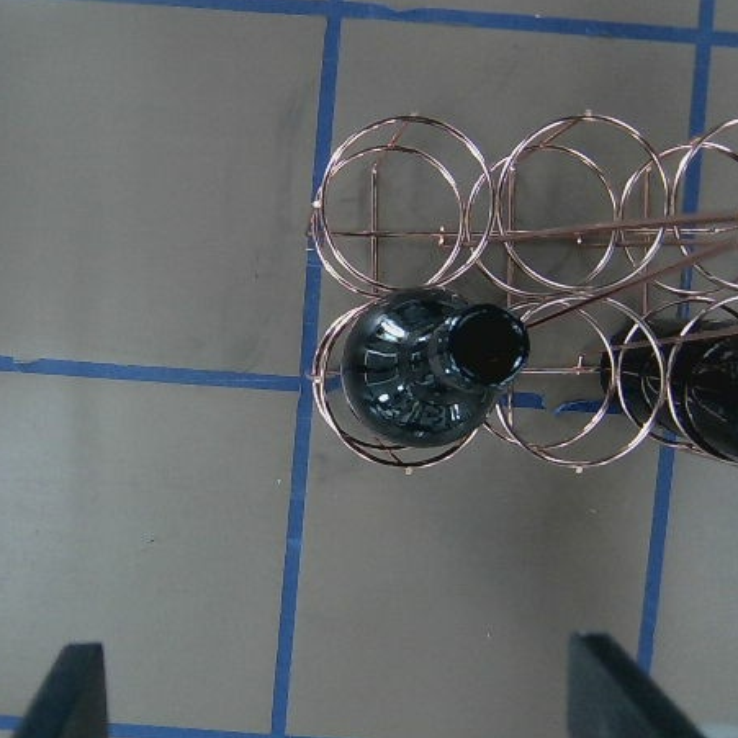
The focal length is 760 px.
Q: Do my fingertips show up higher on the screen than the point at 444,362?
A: No.
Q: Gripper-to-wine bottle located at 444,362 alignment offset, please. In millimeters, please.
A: Adjust 41 millimetres right and 55 millimetres up.
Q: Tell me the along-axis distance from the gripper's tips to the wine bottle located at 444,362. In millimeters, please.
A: Something like 83 millimetres.
